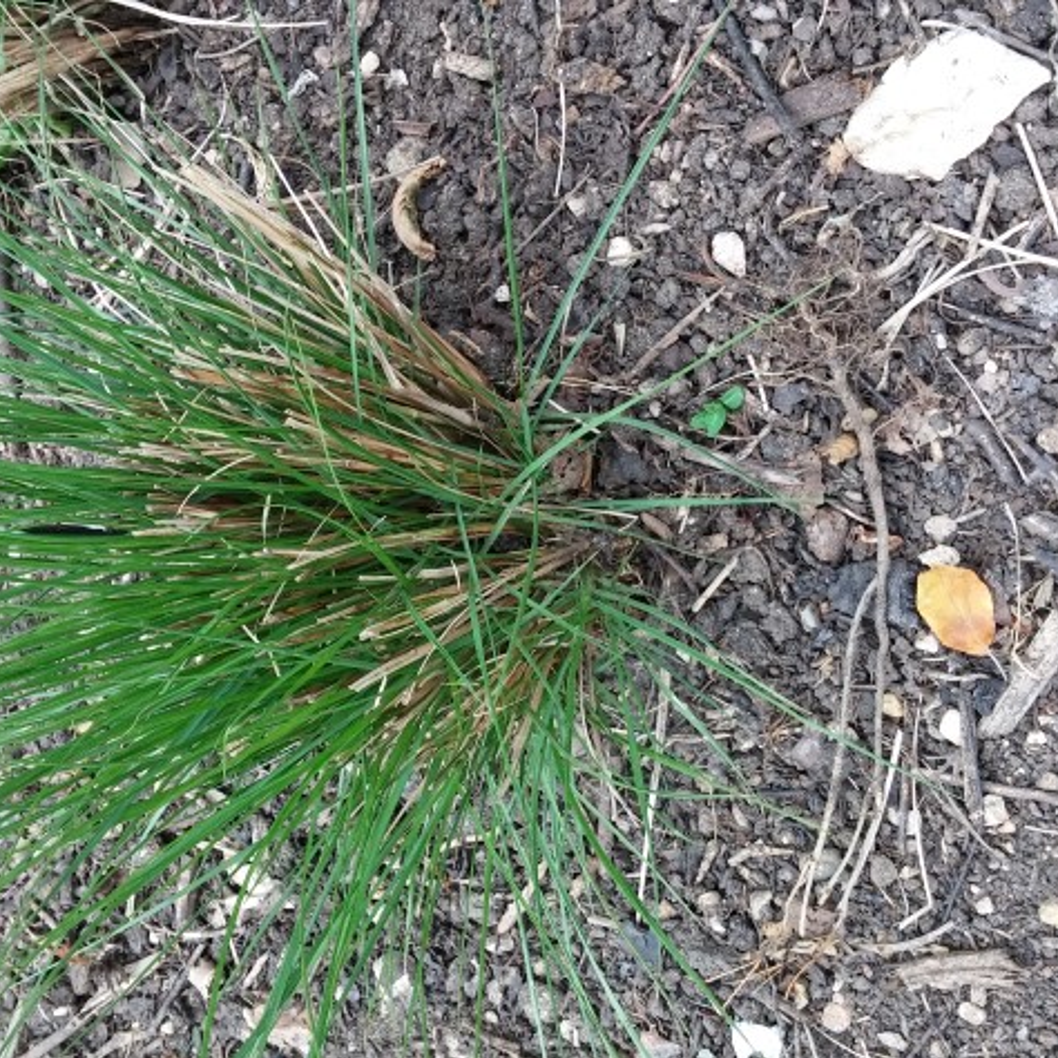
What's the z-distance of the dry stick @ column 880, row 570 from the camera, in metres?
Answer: 0.745
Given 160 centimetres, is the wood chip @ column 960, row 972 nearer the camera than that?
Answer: Yes
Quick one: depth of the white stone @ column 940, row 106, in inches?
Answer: 28.9
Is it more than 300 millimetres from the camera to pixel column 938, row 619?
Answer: Yes
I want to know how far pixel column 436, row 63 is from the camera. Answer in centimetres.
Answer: 82.2
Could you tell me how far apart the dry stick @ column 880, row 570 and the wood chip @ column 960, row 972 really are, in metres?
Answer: 0.174
